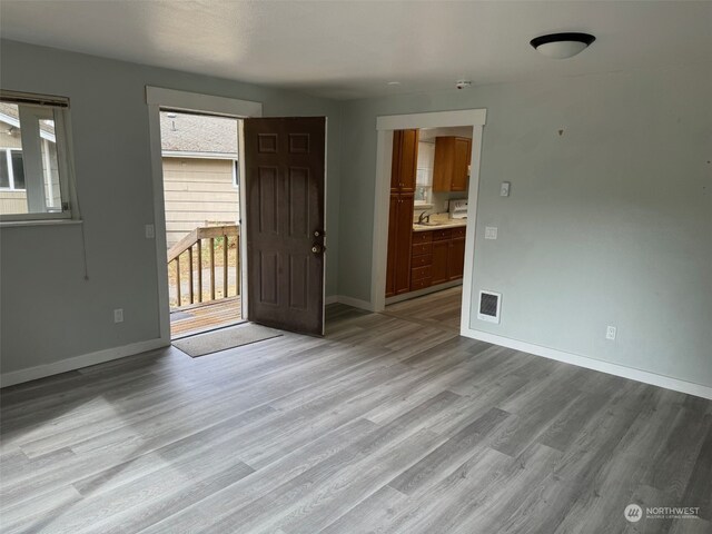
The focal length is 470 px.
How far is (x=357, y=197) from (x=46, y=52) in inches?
125

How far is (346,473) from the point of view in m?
2.47

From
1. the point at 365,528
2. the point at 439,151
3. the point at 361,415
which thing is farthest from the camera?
the point at 439,151

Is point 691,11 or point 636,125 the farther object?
point 636,125

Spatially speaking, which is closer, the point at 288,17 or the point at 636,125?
the point at 288,17

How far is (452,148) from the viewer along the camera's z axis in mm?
6910

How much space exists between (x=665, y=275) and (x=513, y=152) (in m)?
1.56

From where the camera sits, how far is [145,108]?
12.3ft

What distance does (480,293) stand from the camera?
4.57 metres

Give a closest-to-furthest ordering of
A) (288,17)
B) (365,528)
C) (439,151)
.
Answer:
(365,528)
(288,17)
(439,151)

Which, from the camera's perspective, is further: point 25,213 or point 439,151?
point 439,151

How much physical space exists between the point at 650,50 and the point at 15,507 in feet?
14.1

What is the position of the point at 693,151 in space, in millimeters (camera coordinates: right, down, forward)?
(2390, -815, 3316)

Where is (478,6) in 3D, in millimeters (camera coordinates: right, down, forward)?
(585, -1242, 2230)

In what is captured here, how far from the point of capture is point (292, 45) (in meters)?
3.00

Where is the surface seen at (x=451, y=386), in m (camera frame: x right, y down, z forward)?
(0.72, 0.91, 3.56)

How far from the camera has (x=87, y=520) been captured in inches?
82.1

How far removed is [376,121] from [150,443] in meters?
3.83

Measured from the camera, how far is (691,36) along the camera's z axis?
8.61ft

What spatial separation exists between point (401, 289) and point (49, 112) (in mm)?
4123

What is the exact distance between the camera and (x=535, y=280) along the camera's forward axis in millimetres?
4191

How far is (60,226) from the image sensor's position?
3.41 meters

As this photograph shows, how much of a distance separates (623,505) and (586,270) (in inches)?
80.9
